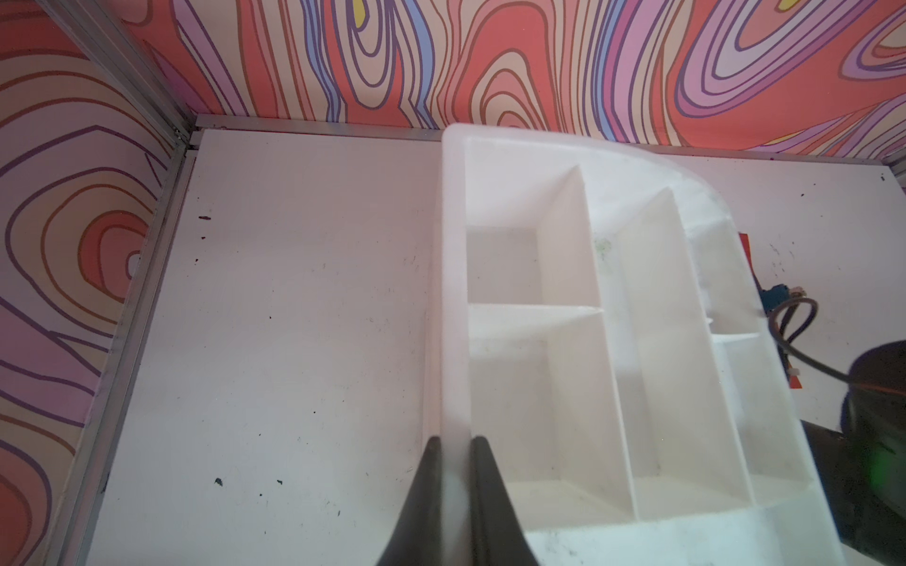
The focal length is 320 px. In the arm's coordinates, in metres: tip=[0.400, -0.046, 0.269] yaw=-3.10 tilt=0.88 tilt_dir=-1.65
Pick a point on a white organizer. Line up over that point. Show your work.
White organizer: pixel (577, 315)
Where the gripper would land: (455, 457)
Offset right in the image ≈ 0.065 m
Offset up in the image ≈ 0.053 m
Image right, in the arm's axes = (cos(yaw), sin(yaw)) = (cos(-3.10), sin(-3.10)) = (-0.999, -0.042)
Image up, in the arm's axes = (-sin(yaw), cos(yaw)) = (0.042, -0.999)
Move = offset right × image right + offset up × image up = 0.065 × (-0.999, -0.042) + 0.053 × (0.042, -0.999) = (-0.063, -0.056) m
Target = tip + move = (0.400, -0.046) + (-0.063, -0.056) = (0.337, -0.102) m
Distance to move = √((-0.063)² + (-0.056)²) = 0.084 m
Lined up before moving (within 0.02 m)? 0.084 ≥ 0.02, so no
